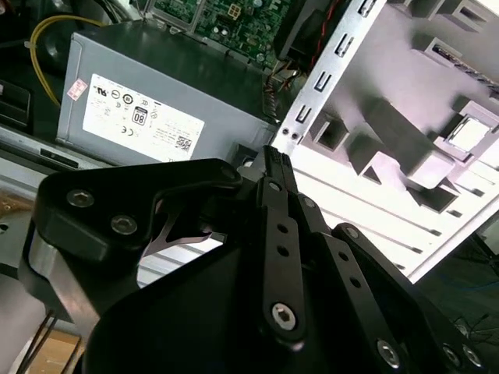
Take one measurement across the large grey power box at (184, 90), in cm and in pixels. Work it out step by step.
Real size: about 15.5 cm
Edge pixels: (64, 96), (261, 87)
Size in pixels = sqrt((261 - 64)^2 + (96 - 87)^2) = 197 px
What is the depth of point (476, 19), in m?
0.289
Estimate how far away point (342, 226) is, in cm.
12.1
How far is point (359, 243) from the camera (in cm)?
11.3
